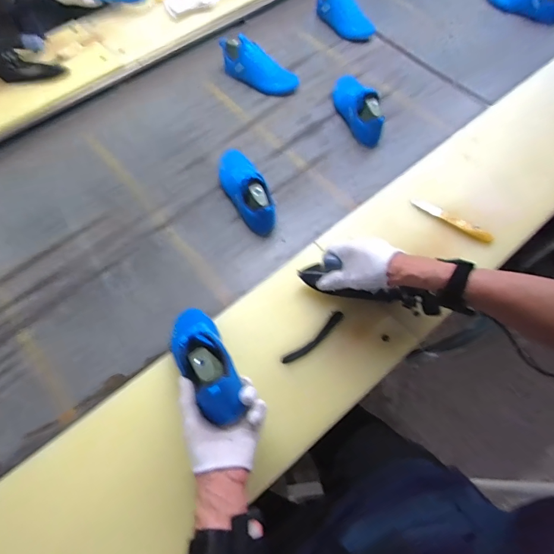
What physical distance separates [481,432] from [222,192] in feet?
4.035

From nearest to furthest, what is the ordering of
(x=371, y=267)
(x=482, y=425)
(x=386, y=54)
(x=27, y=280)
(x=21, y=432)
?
(x=371, y=267), (x=21, y=432), (x=27, y=280), (x=386, y=54), (x=482, y=425)

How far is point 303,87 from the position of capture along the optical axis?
3.260ft

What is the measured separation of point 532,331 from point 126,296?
2.271 feet

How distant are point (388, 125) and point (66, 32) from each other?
0.999m

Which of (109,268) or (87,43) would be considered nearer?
(109,268)

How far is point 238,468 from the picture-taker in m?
0.447

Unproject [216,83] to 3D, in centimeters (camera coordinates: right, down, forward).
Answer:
(-17.5, -55.5, 103.6)

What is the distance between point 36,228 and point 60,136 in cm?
29.5

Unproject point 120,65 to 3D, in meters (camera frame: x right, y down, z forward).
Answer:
(-0.442, -0.598, 1.018)

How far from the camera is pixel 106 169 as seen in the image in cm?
89.0

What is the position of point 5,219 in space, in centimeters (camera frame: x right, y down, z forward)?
(-62.3, -13.2, 82.8)

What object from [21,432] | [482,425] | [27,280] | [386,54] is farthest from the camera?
[482,425]

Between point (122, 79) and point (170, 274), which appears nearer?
point (170, 274)

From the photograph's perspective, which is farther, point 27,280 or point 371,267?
point 27,280

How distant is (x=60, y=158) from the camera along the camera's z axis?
913 millimetres

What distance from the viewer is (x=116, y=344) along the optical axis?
69.7cm

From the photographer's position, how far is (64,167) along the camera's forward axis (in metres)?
0.895

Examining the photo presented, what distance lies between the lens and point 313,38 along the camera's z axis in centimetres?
117.2

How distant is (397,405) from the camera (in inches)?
51.89

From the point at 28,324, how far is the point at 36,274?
115 mm

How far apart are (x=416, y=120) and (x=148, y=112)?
753 mm

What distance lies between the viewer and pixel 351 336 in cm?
65.4
